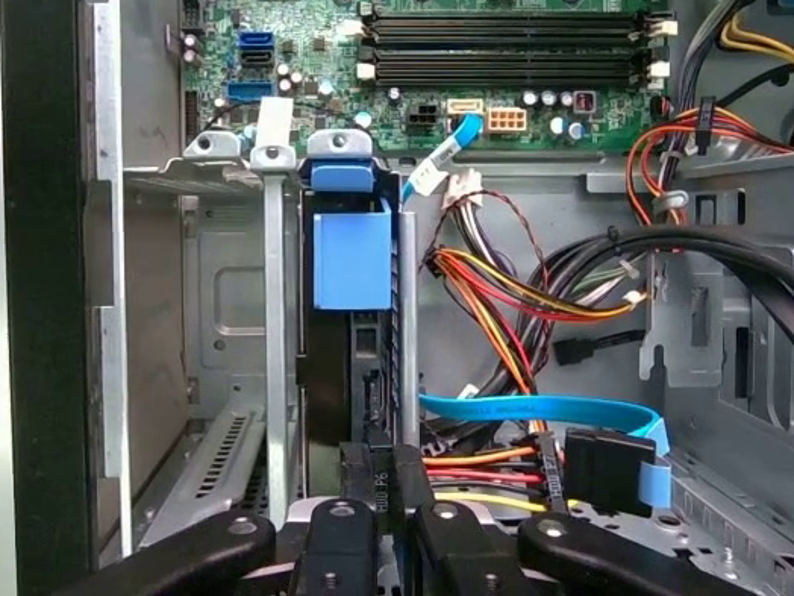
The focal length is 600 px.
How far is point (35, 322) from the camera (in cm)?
14.7
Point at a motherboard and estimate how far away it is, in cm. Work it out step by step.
Location: (405, 0)
Opposite edges: (182, 11), (665, 11)
Span in the image = 665 - 182 = 483 px
True span ≈ 24.1 cm
Distance = focal length * true span / span in the image = 600 * 24.1 / 483 = 29.9 cm
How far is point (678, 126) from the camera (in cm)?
27.2
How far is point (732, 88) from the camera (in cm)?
31.1
